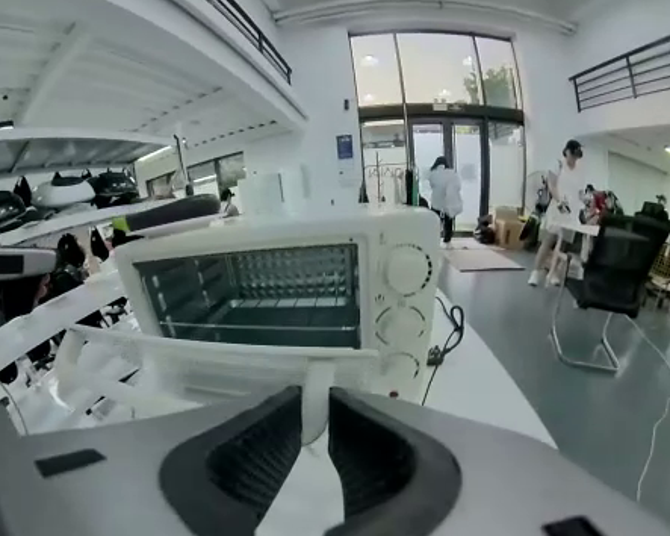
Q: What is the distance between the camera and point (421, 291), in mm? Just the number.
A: 221
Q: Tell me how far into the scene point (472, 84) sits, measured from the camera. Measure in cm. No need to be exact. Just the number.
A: 357
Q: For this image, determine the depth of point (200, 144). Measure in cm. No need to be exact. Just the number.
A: 427
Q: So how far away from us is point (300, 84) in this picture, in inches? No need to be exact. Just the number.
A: 147
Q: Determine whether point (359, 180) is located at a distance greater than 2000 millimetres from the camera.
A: Yes
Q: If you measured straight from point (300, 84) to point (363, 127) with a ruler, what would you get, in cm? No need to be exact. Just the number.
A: 150
